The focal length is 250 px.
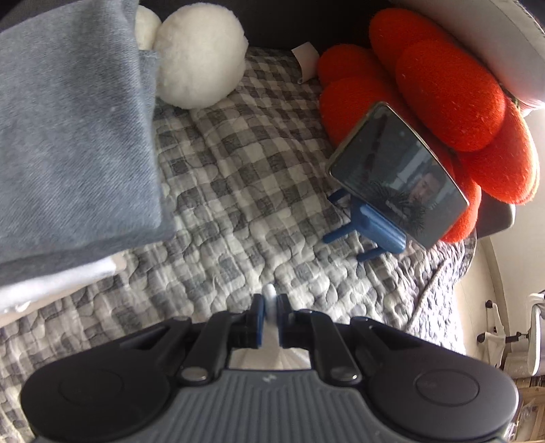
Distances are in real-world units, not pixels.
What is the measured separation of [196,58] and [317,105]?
210mm

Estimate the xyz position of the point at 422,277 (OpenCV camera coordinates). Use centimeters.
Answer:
(21.9, 5.4, 31.3)

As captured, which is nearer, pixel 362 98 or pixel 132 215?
pixel 132 215

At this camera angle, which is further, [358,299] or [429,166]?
[358,299]

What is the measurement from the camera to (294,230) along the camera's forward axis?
242 millimetres

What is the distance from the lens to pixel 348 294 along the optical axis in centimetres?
25.0

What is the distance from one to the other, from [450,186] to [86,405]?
0.945 feet

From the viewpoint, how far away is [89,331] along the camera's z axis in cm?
14.7

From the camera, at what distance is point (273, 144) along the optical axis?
0.790 feet

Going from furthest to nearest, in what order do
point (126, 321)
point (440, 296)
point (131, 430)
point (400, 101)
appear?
point (440, 296) → point (400, 101) → point (126, 321) → point (131, 430)

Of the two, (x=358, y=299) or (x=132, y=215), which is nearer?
(x=132, y=215)

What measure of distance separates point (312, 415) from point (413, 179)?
0.21 meters

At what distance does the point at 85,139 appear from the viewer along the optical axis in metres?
0.07

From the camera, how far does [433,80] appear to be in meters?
0.18

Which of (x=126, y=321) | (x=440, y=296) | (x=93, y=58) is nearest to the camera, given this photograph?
(x=93, y=58)

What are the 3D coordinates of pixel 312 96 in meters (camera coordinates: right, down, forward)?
(0.064, -0.210, 0.327)

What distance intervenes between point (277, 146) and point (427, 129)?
0.19 m

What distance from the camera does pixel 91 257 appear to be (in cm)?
10.5

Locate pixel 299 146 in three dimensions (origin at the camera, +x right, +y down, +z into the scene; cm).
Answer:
(3.5, -10.6, 27.2)

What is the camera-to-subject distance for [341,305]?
9.55 inches

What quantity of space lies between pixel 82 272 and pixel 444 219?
0.32m

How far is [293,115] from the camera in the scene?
0.29 m

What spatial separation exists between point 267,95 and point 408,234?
0.757 feet
